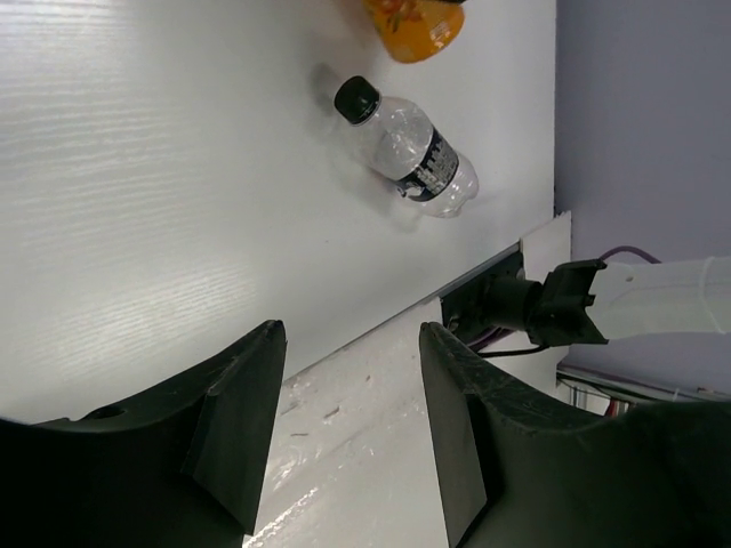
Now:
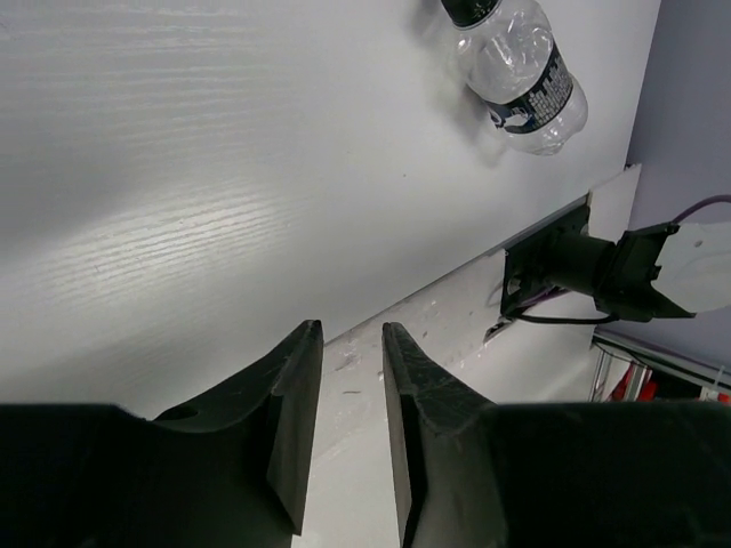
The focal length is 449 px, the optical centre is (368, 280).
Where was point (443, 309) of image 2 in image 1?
[384, 355]
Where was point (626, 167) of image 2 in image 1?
[556, 215]
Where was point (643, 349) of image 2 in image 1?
[605, 381]
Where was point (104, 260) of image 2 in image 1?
[65, 328]
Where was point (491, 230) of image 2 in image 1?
[422, 281]
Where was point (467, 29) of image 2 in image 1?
[358, 125]
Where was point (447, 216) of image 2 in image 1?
[373, 272]
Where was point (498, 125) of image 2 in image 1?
[403, 195]
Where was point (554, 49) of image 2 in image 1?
[435, 136]
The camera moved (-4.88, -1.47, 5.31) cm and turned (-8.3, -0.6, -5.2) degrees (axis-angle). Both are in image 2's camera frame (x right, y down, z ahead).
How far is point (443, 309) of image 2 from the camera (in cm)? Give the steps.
In image 1: (384, 355)
Lens distortion: small
With the camera's turn undone = (384, 355) rotated by (8.3, 0.6, 5.2) degrees = (385, 291)
Shift in x = 385 - 443 = -58 px
Pixels from centre = 385 - 368 = 17 px
Depth = (focal length * move right - pixels from centre * move ahead) / shift = (449 * (-4.88) - 17 * 5.31) / (-58) = (-2191.12 - 90.27) / (-58) = -2281.39 / (-58) = 39.3 cm
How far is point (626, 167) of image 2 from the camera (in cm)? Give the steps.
In image 1: (556, 215)
Lens distortion: small
With the camera's turn undone = (556, 215) rotated by (8.3, 0.6, 5.2) degrees = (576, 165)
Shift in x = 576 - 626 = -50 px
Pixels from centre = 576 - 368 = 208 px
Depth = (focal length * move right - pixels from centre * move ahead) / shift = (449 * (-4.88) - 208 * 5.31) / (-50) = (-2191.12 - 1104.48) / (-50) = -3295.6 / (-50) = 65.9 cm
